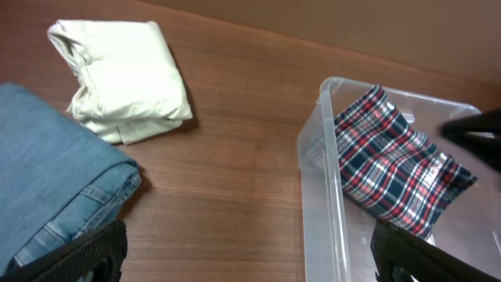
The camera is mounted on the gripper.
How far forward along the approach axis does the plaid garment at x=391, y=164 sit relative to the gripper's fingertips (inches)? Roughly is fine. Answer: 10
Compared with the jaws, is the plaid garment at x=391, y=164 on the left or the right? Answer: right
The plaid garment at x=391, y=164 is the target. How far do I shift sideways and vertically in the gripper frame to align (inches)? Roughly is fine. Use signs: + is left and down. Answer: (-8, 5)
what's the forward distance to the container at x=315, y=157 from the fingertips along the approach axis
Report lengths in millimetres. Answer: 238
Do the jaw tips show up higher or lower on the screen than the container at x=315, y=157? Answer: lower
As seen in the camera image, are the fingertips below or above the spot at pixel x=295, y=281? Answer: above
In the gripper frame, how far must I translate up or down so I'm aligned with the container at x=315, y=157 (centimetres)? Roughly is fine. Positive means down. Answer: 10
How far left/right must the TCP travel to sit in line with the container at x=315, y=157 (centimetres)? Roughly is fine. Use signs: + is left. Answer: -9
